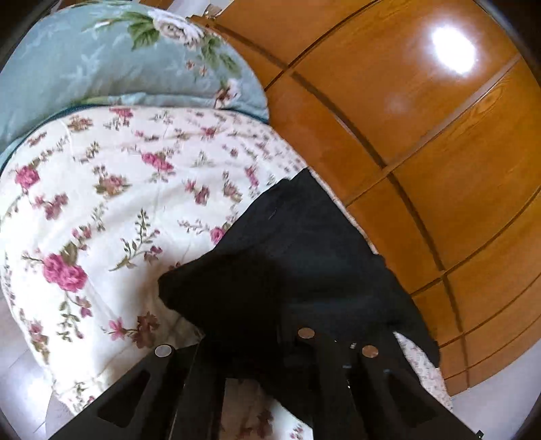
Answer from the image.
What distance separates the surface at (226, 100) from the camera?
Around 0.344 m.
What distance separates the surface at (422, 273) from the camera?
Around 0.502 m.
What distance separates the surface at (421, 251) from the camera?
Around 0.483 m.
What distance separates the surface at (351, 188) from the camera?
Around 0.507 m.
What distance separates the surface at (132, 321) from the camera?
Around 0.084 m.
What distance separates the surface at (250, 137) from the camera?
Around 0.323 m.
